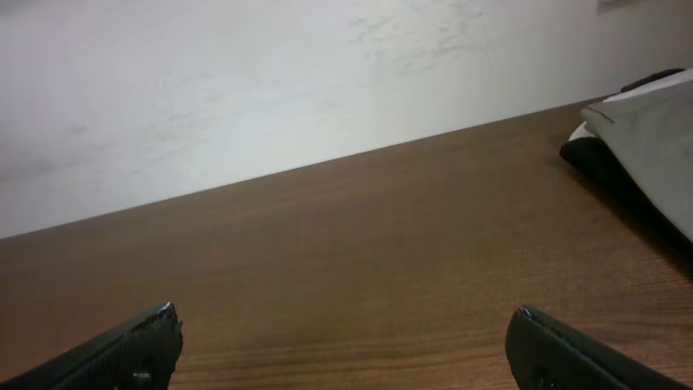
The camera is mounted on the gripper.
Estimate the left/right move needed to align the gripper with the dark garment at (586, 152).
right 0.266 m
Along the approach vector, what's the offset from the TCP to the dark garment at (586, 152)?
approx. 0.298 m
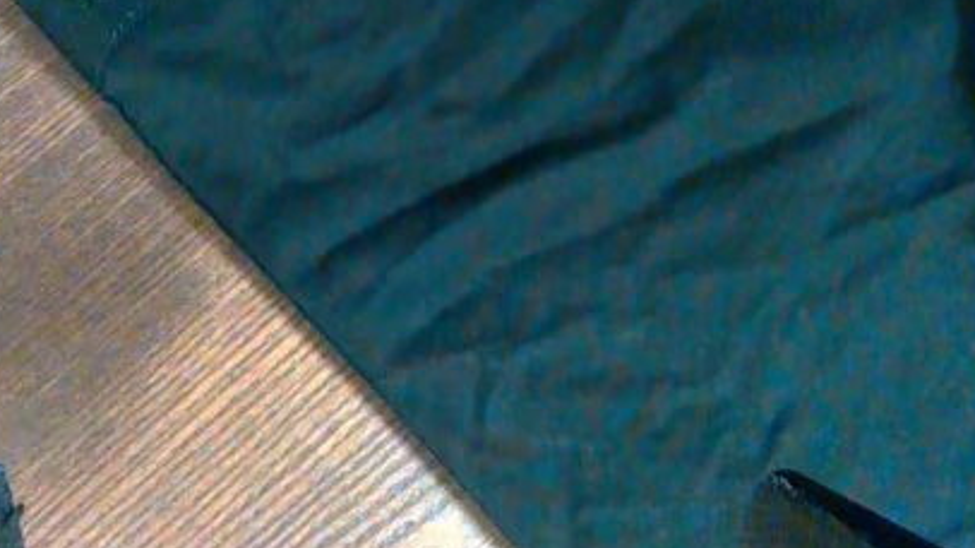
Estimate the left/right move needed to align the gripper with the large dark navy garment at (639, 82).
right 0.068 m
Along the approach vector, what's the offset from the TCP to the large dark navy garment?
approx. 0.131 m
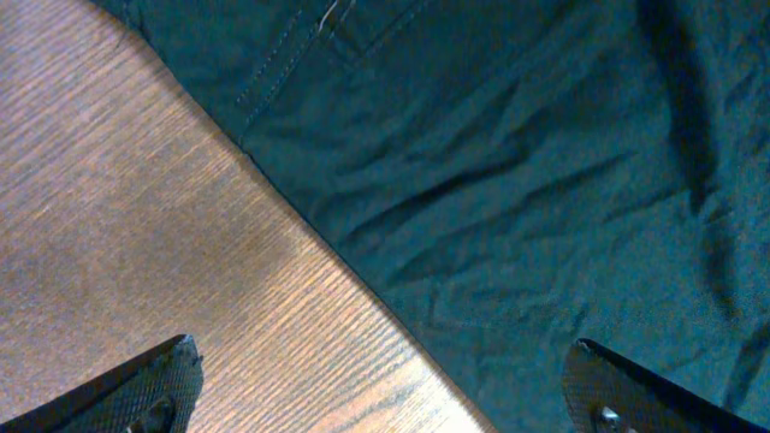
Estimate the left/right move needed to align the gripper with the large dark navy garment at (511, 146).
right 0.068 m
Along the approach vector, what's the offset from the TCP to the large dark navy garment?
approx. 0.131 m
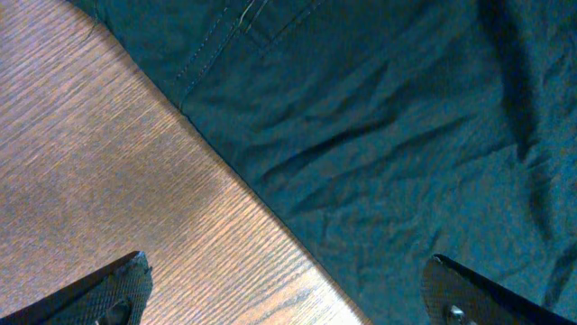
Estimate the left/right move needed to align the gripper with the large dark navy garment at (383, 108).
right 0.068 m
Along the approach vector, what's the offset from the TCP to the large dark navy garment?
approx. 0.131 m
